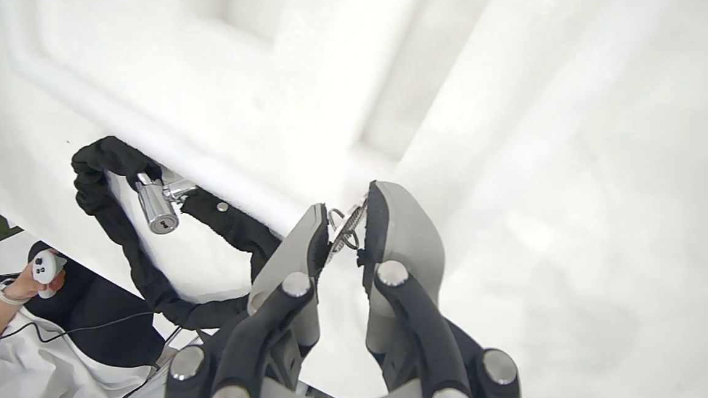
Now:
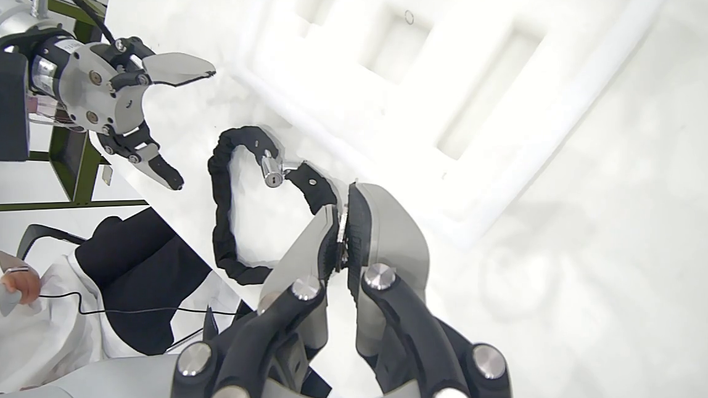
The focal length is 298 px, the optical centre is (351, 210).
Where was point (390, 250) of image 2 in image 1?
moved
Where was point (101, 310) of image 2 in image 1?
[73, 346]
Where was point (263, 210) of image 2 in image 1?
[180, 239]
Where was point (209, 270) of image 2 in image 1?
hidden
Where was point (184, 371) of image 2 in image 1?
on the gripper
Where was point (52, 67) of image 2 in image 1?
out of view
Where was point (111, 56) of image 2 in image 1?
out of view
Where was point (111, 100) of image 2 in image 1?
out of view
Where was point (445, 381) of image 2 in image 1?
on the gripper
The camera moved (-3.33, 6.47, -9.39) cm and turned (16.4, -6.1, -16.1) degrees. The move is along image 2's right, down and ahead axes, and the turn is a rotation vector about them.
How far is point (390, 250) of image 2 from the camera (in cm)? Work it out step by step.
Match in image 1: it moved, so can't triangulate
Depth ≈ 9.8 cm
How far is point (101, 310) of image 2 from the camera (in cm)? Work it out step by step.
Match in image 1: (73, 346)
Lens distortion: too large to triangulate
Depth ≈ 72.6 cm
